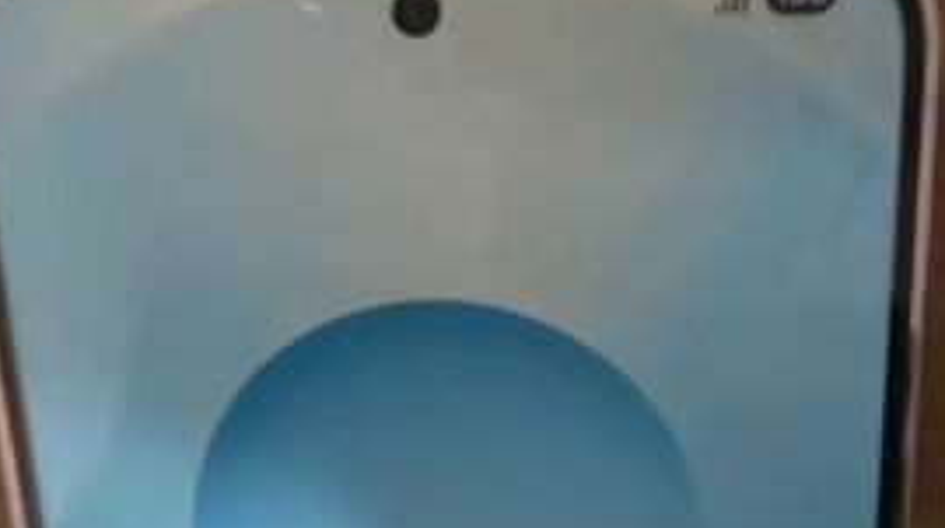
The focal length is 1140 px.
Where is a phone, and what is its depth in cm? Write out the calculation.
Location: (442, 190)
Edges: (5, 449), (908, 449)
Size in pixels = 908 − 5 = 903 px
True size ≈ 6.9 cm
Depth = focal length × true size ÷ size in pixels = 1140 × 6.9 ÷ 903 = 8.7 cm
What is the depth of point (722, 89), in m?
0.077
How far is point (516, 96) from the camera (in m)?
0.078
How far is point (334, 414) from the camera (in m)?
0.085
